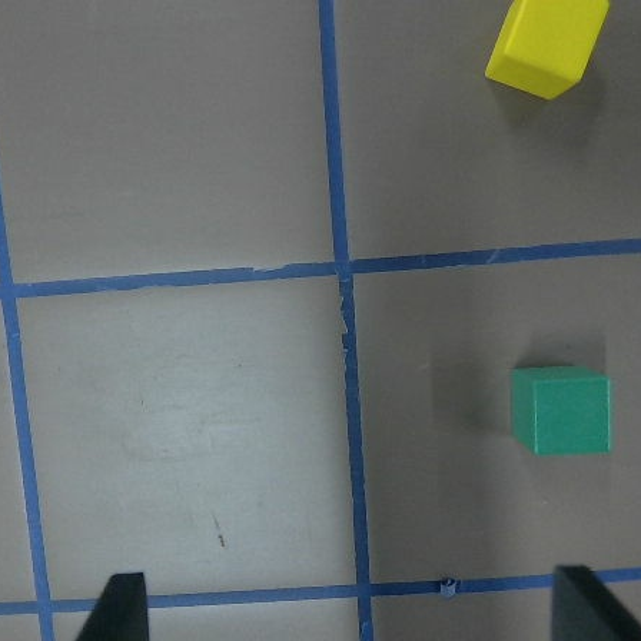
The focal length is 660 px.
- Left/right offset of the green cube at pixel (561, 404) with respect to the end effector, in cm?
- 15.5 cm right
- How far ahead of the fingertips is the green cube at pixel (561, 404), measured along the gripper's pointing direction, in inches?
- 10.2 in
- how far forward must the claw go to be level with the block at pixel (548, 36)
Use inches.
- 10.2 in
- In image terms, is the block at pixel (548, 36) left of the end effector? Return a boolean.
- false
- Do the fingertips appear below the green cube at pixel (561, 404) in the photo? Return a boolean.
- true
